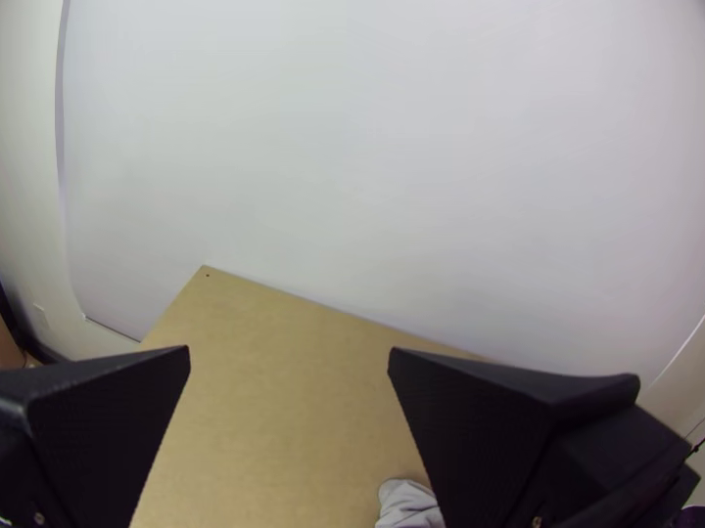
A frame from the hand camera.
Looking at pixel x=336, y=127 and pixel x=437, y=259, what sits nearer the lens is pixel x=336, y=127.
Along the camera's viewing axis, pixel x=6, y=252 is 677 millimeters out.
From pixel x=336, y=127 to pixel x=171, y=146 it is 285 millimeters.
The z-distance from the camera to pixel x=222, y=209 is 559 millimeters.
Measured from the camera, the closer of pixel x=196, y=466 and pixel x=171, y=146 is pixel x=196, y=466.
